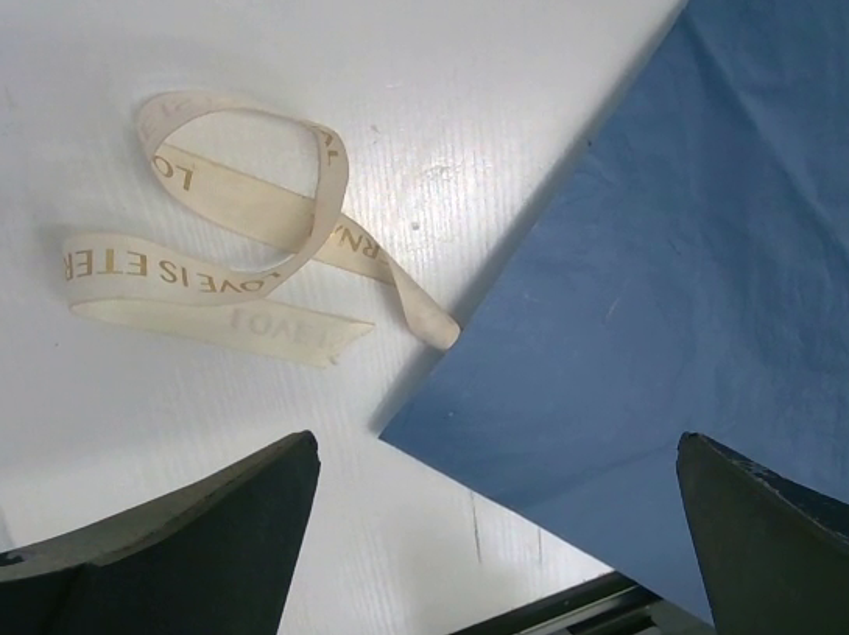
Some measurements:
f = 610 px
**What is the depth gap between the gripper fingertips and the cream printed ribbon, along the approach direction only?
[A] 3.1 inches [B] 13.4 inches [C] 6.4 inches**
A

**The cream printed ribbon, left or right of the fingertips, and how much?
[A] left: 5.1 inches [B] right: 5.1 inches**
A

